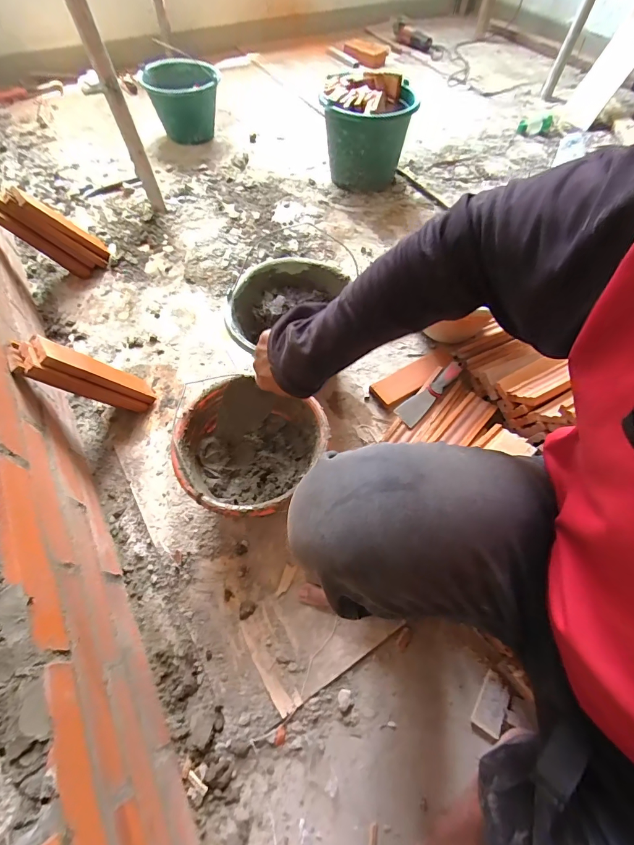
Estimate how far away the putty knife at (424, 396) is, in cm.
80.9
